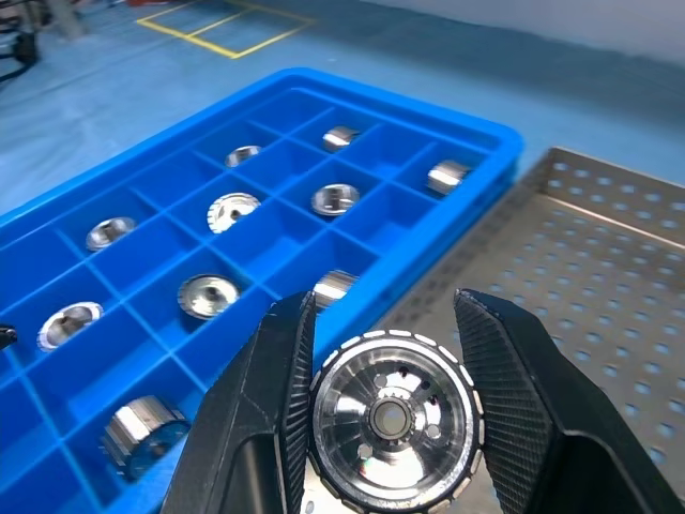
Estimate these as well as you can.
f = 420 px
(1) is the metal rollers @ x=391, y=423 behind the spot at x=126, y=440 depth-wise
Solution: no
(2) How far does the camera sit from the spot at x=179, y=366?
Solution: 21.5 centimetres
(3) depth of the spot at x=217, y=195
Solution: 31.6 centimetres
(4) The spot at x=294, y=483 is how far from the camera?
Solution: 6.8 centimetres
(5) For this image, is the camera closer to the spot at x=255, y=238 or not, when compared with the spot at x=133, y=459?
Solution: no
(6) How far does the spot at x=365, y=108 lie from the point of view of this shot?
Solution: 35.9 centimetres
(7) Between the metal rollers @ x=391, y=423 and the spot at x=255, y=238, how far is it?
Solution: 22.5 centimetres
